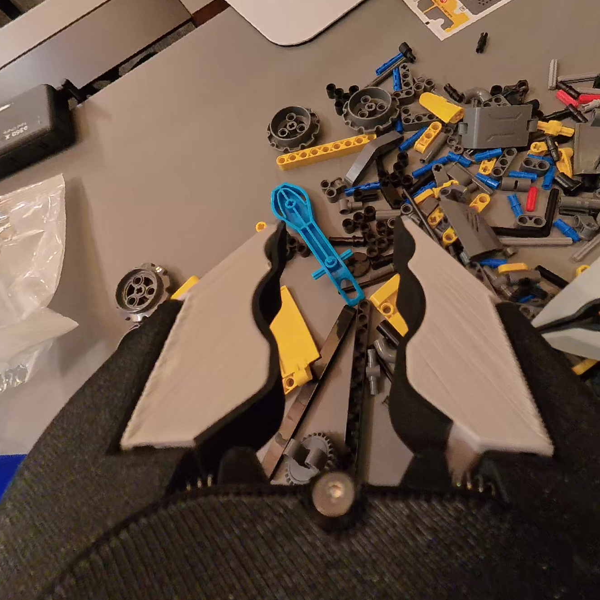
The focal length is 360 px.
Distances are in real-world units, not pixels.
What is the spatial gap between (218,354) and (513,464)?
59mm

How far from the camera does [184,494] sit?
58 millimetres

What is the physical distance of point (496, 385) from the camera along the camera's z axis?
71mm

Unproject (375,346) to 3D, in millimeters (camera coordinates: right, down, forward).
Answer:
(44, 25, 206)

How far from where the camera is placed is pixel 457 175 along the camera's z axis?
212 millimetres

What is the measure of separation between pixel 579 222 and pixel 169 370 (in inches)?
8.72

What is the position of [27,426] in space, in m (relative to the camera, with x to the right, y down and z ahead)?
(-0.170, 0.077, 0.263)

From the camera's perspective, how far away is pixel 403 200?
218 millimetres

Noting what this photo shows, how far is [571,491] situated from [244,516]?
0.049 meters

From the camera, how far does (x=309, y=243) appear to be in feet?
0.731

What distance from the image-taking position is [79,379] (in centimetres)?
26.1

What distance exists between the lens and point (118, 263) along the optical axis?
0.277 metres

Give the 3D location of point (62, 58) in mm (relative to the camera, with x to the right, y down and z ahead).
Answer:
(-230, -239, 360)

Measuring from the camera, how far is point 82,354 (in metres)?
0.265

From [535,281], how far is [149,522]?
0.203 meters

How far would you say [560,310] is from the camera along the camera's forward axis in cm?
15.9
